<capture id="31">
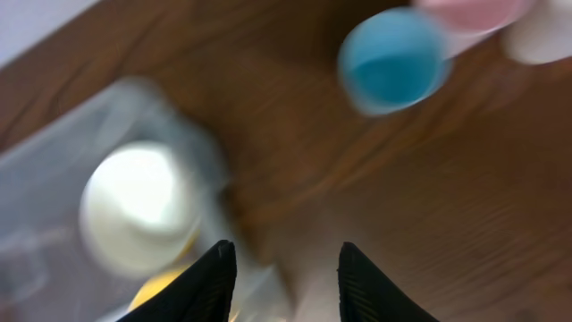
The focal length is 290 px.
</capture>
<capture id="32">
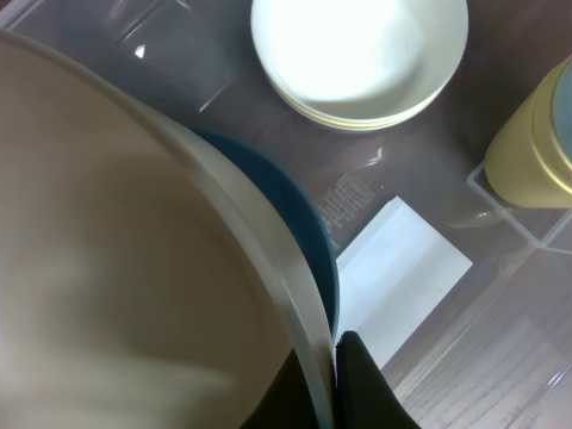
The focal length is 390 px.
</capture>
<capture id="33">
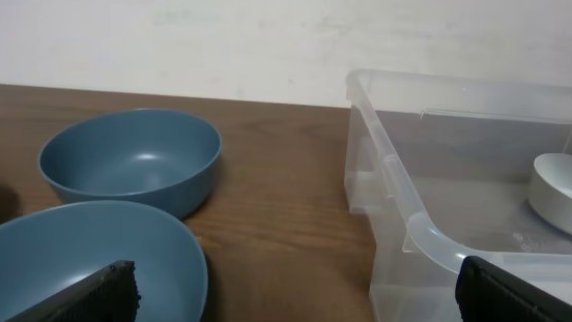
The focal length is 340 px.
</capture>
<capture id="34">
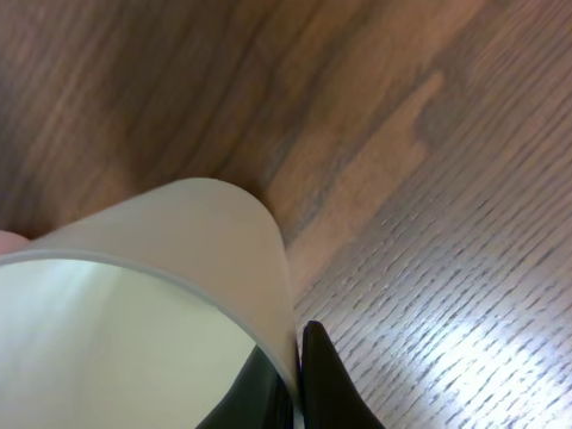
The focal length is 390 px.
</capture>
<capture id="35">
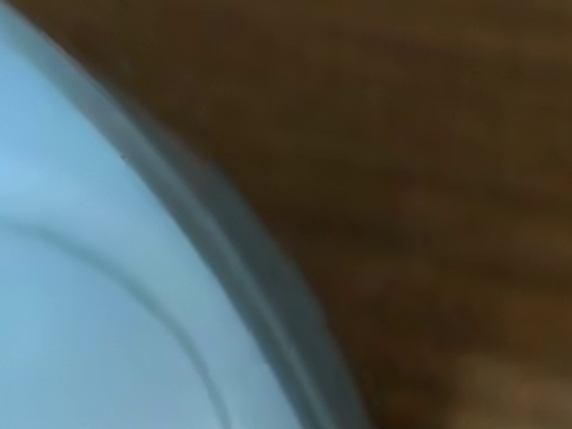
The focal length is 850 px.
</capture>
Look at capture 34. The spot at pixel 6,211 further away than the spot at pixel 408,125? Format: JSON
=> {"result": true}
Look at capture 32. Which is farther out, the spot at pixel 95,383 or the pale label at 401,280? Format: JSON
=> {"result": "pale label at 401,280"}
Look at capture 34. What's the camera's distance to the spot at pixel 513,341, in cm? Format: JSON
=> {"result_cm": 14.2}
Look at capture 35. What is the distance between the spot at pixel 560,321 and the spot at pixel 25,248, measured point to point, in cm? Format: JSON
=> {"result_cm": 8.4}
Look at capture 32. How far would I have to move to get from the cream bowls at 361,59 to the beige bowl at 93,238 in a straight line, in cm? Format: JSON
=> {"result_cm": 20.7}
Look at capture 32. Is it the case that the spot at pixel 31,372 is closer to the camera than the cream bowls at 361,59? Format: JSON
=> {"result": true}
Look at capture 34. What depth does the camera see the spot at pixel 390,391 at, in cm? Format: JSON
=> {"result_cm": 15.5}
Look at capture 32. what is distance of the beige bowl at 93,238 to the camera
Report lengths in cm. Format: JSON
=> {"result_cm": 14.0}
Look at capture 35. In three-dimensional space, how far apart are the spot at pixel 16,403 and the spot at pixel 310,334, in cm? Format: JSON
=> {"result_cm": 4.9}
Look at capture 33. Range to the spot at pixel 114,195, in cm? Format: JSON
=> {"result_cm": 27.4}
